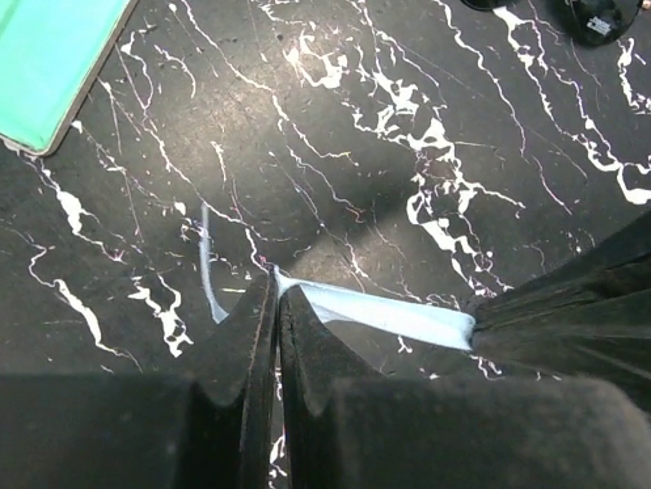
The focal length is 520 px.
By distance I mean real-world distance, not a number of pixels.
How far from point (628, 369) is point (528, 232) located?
234mm

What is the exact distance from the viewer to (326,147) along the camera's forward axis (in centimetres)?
34.9

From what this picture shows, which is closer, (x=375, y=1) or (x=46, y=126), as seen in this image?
(x=46, y=126)

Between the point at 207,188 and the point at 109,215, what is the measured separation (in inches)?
2.58

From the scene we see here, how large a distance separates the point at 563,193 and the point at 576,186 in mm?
12

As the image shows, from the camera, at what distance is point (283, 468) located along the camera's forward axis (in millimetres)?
368

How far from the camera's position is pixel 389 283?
0.371 m

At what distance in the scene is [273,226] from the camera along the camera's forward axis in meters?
0.346

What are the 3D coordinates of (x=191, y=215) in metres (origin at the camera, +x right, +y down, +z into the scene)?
(-0.088, -0.019, 0.332)

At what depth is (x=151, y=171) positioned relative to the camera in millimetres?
323

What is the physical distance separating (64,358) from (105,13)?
0.727ft

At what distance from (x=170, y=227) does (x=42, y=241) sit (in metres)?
0.081

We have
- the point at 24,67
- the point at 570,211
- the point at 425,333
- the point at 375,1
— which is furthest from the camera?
the point at 570,211

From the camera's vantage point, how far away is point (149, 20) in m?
0.312

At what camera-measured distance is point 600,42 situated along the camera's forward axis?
1.250 feet

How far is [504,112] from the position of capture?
37.7cm

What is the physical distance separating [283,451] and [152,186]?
0.205m

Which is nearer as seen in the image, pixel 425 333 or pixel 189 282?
pixel 425 333

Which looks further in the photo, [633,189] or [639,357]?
[633,189]

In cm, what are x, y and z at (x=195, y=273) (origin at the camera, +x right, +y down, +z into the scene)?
(-8.6, 1.9, 33.7)

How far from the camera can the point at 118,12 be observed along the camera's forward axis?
303 mm

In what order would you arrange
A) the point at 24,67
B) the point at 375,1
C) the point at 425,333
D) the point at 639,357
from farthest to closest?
the point at 375,1 > the point at 24,67 > the point at 425,333 > the point at 639,357

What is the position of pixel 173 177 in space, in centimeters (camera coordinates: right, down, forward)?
(-9.9, -4.4, 32.7)
